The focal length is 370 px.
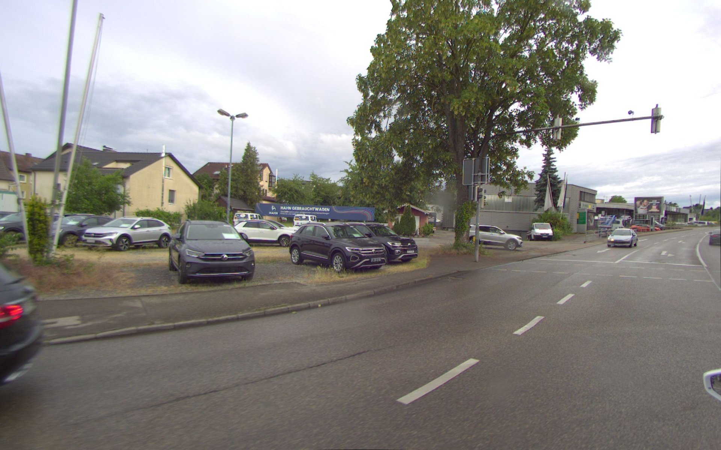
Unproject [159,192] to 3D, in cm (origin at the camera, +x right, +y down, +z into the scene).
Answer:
(-2292, -375, 4165)

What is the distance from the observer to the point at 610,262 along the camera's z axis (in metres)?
16.8

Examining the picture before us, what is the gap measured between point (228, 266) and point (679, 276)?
14.2 metres

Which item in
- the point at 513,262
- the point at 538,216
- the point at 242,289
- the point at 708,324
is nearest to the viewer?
the point at 708,324

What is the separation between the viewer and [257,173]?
6018cm

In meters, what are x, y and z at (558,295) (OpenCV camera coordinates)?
(4.62, 1.54, 8.73)

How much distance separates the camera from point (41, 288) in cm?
308

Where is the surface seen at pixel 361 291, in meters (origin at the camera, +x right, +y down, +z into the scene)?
(-0.05, 1.44, 8.72)

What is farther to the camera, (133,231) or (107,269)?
(133,231)

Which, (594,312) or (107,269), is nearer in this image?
(594,312)

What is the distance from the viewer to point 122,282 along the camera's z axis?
329 inches

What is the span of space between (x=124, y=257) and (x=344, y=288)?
9.24m

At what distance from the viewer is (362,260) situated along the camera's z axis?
11764 mm

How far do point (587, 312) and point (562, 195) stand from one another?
4798 centimetres

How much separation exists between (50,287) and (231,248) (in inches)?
233

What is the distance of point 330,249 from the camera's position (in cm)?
1223

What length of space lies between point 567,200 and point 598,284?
5158 cm

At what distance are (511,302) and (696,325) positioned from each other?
294 centimetres

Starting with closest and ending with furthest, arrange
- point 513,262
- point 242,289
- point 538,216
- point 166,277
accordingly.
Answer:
1. point 242,289
2. point 166,277
3. point 513,262
4. point 538,216

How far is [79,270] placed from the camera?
8.58 m

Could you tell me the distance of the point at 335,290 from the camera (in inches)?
339

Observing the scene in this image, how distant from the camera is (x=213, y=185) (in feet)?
218

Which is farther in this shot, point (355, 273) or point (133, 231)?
point (133, 231)
